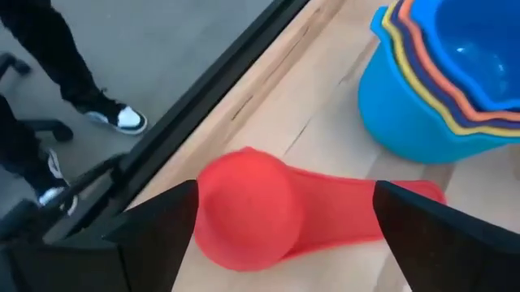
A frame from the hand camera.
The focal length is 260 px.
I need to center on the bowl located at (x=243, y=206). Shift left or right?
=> My answer: left.
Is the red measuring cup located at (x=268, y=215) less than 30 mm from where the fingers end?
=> Yep.
